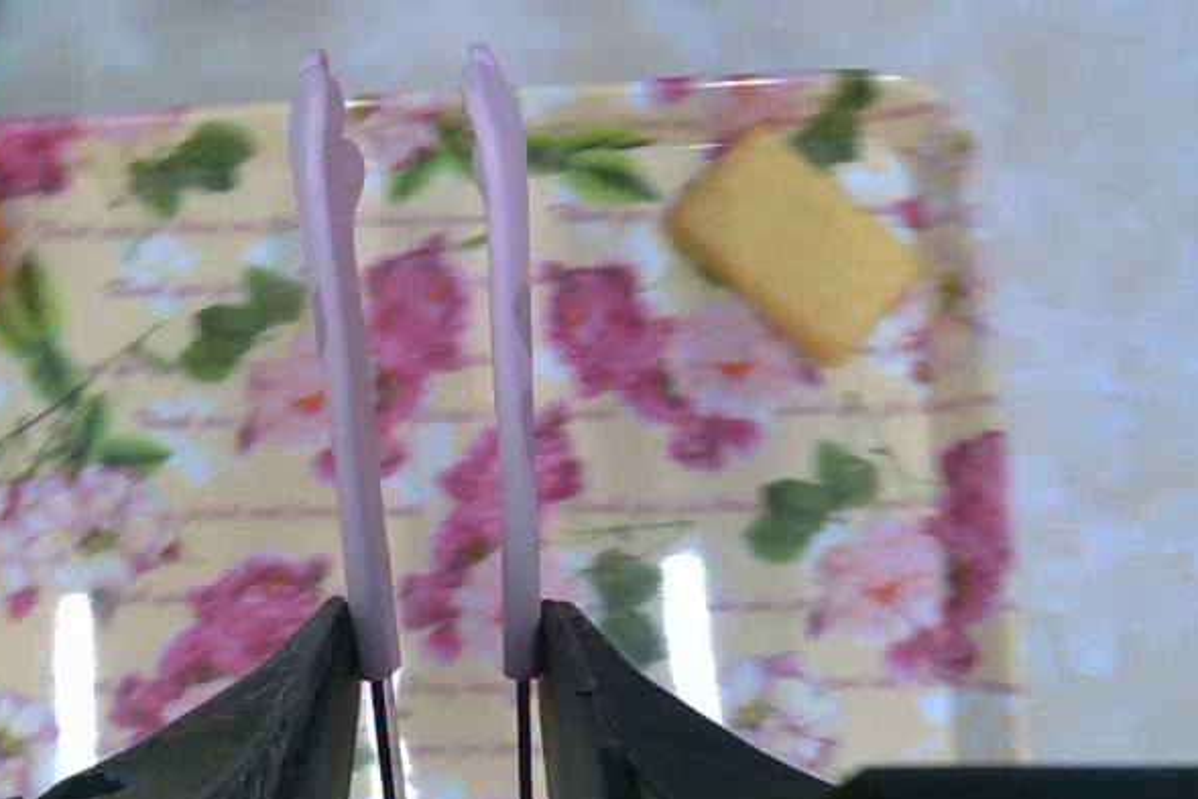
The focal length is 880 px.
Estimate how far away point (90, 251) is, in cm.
23.0
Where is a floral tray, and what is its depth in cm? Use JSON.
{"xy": [62, 537], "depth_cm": 22.4}
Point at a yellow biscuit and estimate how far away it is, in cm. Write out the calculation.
Position in the image: (767, 222)
Edge pixels: (707, 172), (880, 317)
Size in pixels = √((880 − 707)² + (317 − 172)²) = 226 px
True size ≈ 5.5 cm
Depth = focal length × true size ÷ size in pixels = 880 × 5.5 ÷ 226 = 21.4 cm
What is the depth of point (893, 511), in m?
0.217
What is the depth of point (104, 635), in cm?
22.2
